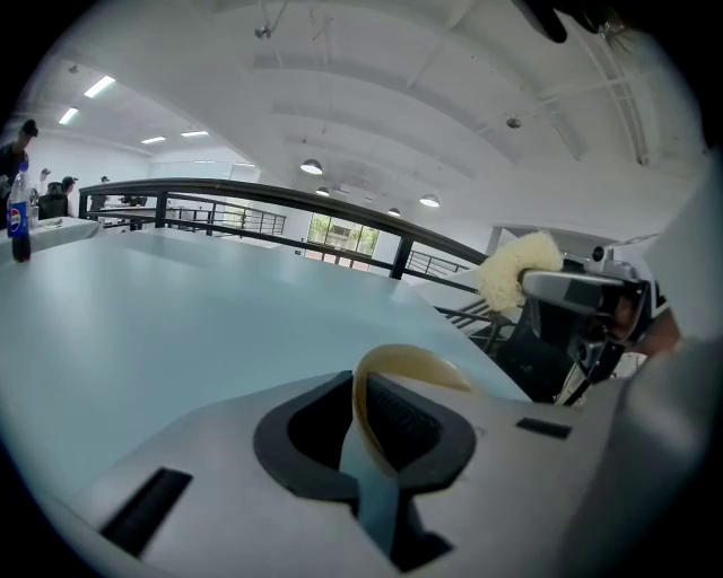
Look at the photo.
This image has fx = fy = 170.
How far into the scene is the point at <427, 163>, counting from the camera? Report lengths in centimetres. 403.2 cm
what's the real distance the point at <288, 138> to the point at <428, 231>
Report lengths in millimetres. 5784 mm
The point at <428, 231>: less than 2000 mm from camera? yes
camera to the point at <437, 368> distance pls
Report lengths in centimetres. 13.5 cm
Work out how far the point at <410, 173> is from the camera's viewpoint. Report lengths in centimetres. 477.0 cm
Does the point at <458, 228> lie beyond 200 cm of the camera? yes
